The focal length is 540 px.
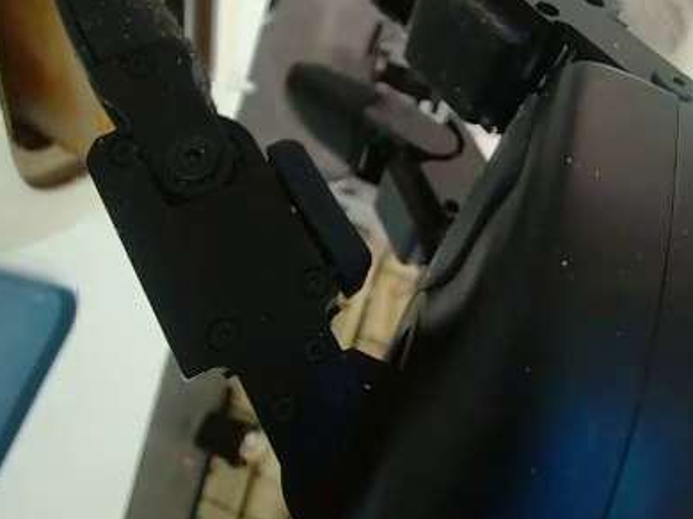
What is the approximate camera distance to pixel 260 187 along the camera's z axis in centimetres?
7.7

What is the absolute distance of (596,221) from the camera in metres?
0.06

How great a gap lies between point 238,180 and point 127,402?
59.4cm

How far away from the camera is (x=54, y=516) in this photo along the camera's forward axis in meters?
0.56

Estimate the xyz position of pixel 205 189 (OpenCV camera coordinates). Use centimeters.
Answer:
(-2.0, -1.0, 7.6)

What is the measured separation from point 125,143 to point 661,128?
0.246 ft

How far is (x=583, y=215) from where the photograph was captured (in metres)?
0.06

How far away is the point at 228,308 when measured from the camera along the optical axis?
0.245 feet

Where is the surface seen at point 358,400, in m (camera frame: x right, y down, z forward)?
(0.002, 0.018, 0.071)

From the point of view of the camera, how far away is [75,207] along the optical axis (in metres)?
0.16

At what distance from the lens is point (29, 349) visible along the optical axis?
1.383 ft

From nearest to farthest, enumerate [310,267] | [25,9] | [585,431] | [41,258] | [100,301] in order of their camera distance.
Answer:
[585,431]
[310,267]
[25,9]
[41,258]
[100,301]

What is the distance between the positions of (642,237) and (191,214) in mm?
59

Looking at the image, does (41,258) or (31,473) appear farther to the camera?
(31,473)

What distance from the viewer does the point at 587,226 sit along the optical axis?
59 millimetres

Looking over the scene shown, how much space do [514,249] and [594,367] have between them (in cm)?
1.5

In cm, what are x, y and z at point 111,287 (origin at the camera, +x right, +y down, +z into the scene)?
(-20.1, 2.2, 49.2)

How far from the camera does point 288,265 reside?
75 mm

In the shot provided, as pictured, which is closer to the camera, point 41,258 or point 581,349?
point 581,349

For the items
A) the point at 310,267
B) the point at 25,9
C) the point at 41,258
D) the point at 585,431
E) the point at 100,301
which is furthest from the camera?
the point at 100,301

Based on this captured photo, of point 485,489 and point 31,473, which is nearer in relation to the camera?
point 485,489

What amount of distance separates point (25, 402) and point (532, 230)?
1.562ft
